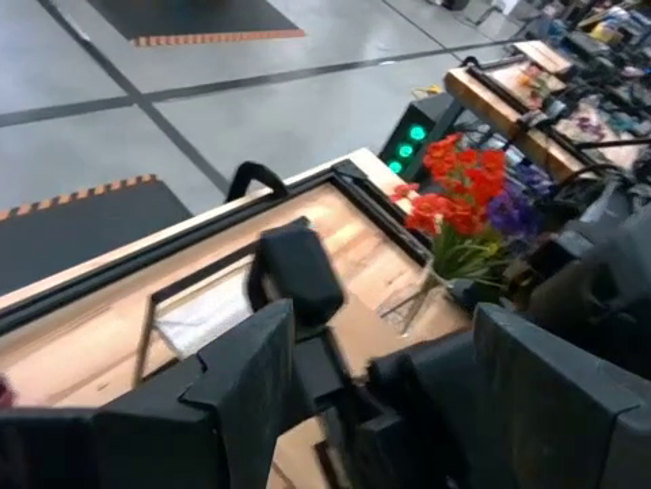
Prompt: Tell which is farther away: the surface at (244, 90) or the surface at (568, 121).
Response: surface at (244, 90)

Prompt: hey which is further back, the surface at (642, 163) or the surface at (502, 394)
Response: surface at (642, 163)

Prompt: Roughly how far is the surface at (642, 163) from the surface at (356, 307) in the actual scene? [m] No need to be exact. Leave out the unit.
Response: 1.6

